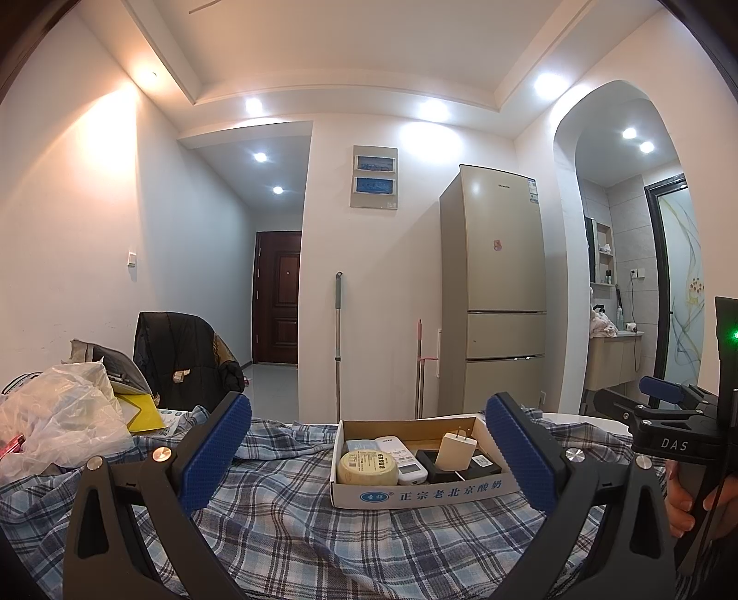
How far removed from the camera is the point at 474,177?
1389mm

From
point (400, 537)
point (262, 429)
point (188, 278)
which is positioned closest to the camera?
point (400, 537)

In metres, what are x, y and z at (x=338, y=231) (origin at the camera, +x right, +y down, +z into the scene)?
(-0.201, -0.535, 1.849)

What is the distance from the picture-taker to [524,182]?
1.399 metres

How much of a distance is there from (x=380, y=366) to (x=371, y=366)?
0.210ft

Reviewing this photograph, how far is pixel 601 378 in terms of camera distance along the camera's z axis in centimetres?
152.7

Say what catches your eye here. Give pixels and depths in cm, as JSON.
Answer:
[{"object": "cloth", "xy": [295, 521], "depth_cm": 21.8}]

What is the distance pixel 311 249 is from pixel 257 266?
117.02 inches

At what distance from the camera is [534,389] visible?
4.673 ft

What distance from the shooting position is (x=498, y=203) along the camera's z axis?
1.392 m

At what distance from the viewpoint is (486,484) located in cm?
27.0

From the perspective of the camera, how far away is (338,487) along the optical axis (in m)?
0.265

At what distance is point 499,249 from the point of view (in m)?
1.394

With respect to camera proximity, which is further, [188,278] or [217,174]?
[217,174]

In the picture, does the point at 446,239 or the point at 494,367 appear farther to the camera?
the point at 446,239

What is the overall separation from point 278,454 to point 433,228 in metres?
1.803

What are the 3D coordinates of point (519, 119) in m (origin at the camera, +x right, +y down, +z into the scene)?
(1.195, -1.527, 1.630)

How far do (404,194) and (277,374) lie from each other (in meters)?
2.998
